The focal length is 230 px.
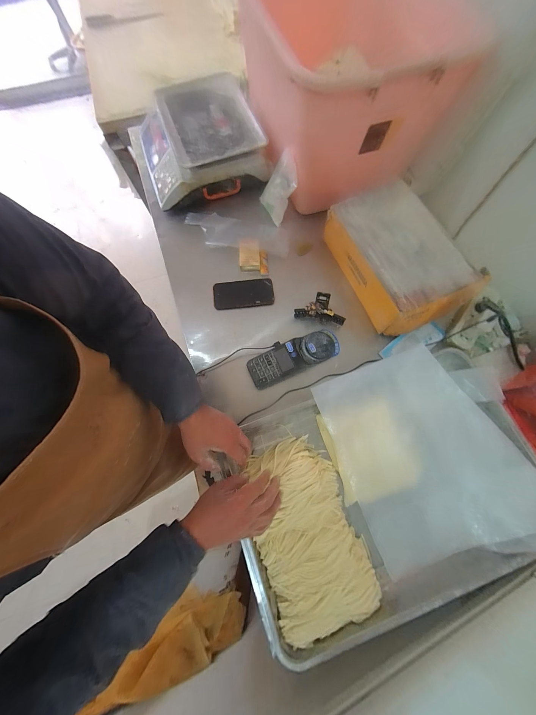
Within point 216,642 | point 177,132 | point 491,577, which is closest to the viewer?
point 491,577

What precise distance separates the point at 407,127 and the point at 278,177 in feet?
0.97

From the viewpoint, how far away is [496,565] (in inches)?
15.82

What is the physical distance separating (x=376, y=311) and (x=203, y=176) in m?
0.57

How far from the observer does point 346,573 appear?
0.40 metres

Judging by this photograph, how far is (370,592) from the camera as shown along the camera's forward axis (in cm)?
39.9

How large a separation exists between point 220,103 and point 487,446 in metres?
1.08

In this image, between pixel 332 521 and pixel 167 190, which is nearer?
pixel 332 521

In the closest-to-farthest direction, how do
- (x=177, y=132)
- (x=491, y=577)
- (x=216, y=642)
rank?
(x=491, y=577)
(x=216, y=642)
(x=177, y=132)

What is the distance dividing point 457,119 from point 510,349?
20.99 inches

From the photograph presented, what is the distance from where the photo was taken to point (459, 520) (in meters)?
0.44

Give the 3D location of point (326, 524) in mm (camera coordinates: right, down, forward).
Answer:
(109, 310, 421)

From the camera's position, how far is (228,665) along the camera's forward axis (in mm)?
521

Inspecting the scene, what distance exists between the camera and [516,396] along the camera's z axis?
477 mm

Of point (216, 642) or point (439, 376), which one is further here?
point (216, 642)

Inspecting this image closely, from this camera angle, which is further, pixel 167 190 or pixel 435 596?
pixel 167 190

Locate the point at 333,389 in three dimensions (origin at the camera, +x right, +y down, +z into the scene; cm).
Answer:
(14.0, 6.8, 48.1)

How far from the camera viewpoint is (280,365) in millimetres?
523

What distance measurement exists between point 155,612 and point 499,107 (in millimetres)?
1085

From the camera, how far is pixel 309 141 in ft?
1.67

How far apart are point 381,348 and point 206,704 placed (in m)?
0.85

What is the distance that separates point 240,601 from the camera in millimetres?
590

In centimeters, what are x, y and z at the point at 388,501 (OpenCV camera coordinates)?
(24.9, 29.7, 46.6)
